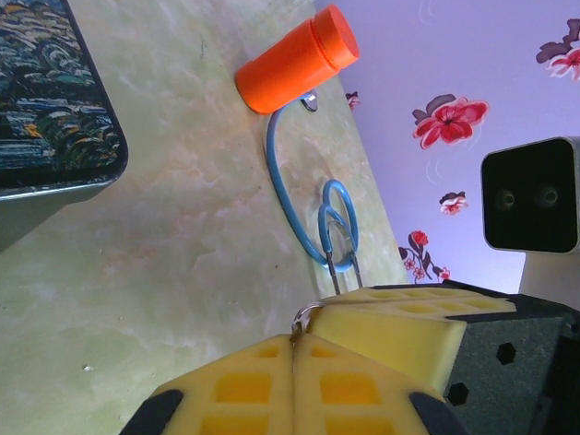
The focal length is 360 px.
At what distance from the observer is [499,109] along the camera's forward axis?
57.5 centimetres

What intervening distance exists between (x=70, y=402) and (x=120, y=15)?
0.803ft

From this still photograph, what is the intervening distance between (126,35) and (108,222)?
14.3cm

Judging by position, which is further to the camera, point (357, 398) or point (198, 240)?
point (198, 240)

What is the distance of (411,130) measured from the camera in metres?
0.645

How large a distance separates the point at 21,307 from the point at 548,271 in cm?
22.0

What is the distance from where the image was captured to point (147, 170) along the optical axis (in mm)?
229

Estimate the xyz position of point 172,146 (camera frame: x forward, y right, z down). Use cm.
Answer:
(25.4, -8.2, -4.9)

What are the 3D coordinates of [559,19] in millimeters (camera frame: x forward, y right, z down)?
(531, 397, -292)

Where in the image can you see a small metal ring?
(303, 312)

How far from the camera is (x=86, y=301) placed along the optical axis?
172mm

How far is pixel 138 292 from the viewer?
7.70 inches

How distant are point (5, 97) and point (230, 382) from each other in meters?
0.088

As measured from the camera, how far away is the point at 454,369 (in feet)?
0.299

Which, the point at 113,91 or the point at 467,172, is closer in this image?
the point at 113,91

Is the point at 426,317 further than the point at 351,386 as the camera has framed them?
Yes

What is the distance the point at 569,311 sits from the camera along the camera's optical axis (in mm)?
110

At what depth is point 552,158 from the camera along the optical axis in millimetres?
128

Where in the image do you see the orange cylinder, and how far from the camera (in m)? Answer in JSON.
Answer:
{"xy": [294, 60], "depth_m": 0.315}
